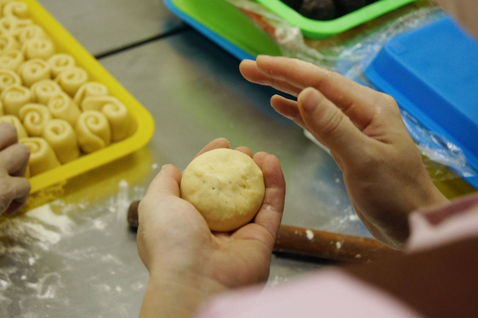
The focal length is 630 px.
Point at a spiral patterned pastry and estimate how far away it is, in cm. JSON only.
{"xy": [111, 114], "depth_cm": 60.2}
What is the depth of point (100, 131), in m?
0.598
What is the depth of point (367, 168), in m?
0.412
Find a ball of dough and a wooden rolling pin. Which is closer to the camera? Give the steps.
Ball of dough: pixel (223, 187), depth ~ 45.8 cm
Wooden rolling pin: pixel (313, 243), depth ~ 51.5 cm
Compare the depths: 45.8 < 51.5
Closer: ball of dough
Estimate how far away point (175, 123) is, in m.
0.639
